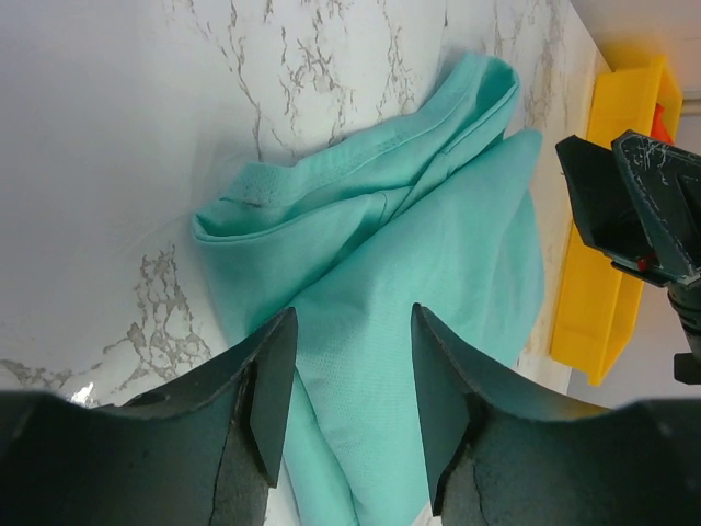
The distance between the lens and the point at x=116, y=210 is 12.7 centimeters.
The distance between the lens and the point at x=49, y=343 is 12.1 centimeters.
The distance between the lens and the point at x=344, y=109 is 19.1 centimeters.
The distance between the lens and the point at x=454, y=185 is 23.0 centimeters.
The distance between the lens and the point at x=159, y=273 is 14.1 centimeters.
The distance between the lens and the point at x=491, y=124 is 25.2 centimeters.
Along the camera's viewing axis, the point at x=58, y=117 is 11.2 centimeters out.
